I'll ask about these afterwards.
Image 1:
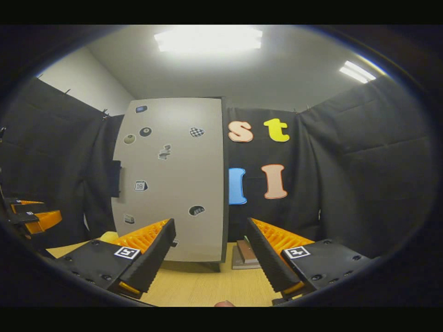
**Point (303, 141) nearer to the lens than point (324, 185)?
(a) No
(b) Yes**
a

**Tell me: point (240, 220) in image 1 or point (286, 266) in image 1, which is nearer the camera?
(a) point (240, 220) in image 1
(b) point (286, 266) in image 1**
b

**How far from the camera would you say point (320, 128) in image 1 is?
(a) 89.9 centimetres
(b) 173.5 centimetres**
a

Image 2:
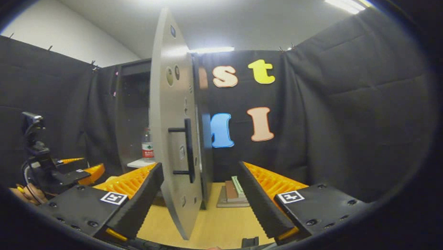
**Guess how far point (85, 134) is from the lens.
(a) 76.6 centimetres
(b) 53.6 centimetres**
a

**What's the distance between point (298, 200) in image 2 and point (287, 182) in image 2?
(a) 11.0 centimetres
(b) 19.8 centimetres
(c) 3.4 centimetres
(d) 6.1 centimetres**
c

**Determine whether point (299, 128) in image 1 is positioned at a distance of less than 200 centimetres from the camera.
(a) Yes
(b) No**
a

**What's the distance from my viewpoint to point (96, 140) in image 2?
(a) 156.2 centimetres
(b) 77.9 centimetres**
b

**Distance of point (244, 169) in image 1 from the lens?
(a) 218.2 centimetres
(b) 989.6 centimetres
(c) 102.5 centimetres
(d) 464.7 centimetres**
c

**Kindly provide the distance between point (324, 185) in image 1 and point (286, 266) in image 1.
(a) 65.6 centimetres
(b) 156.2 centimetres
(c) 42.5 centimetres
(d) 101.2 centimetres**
d

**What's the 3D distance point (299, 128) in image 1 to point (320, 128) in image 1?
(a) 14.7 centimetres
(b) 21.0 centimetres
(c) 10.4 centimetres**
b

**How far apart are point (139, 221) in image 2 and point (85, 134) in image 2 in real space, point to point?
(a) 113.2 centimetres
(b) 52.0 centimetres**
a

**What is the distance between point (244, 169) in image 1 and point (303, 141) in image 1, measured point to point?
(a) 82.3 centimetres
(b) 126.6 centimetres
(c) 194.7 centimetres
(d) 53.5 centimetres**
d

